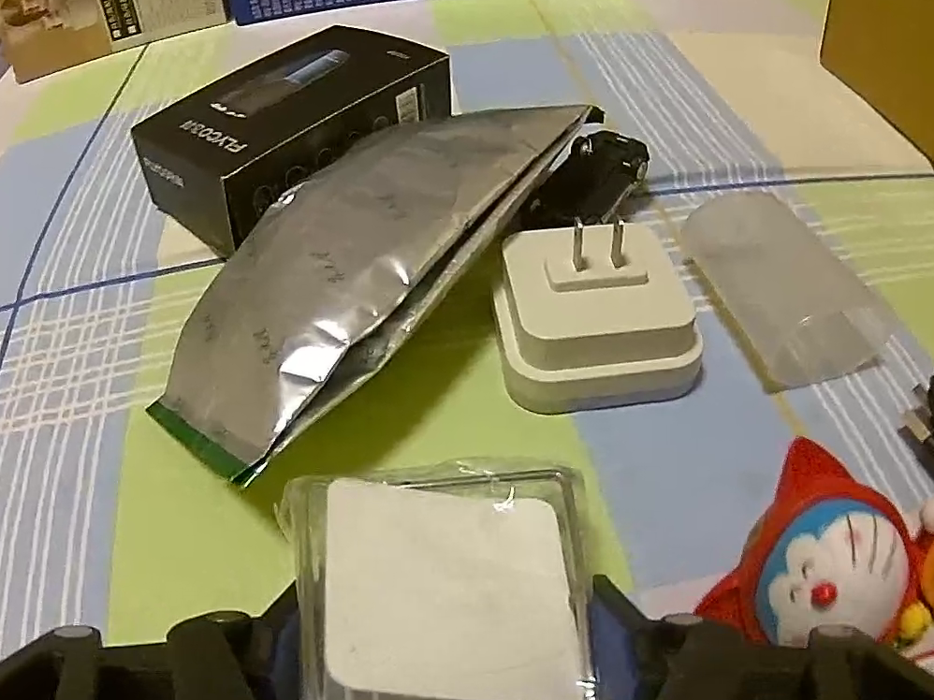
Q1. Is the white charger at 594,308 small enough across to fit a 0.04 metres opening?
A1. No

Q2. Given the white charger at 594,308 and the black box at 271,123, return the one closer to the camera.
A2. white charger

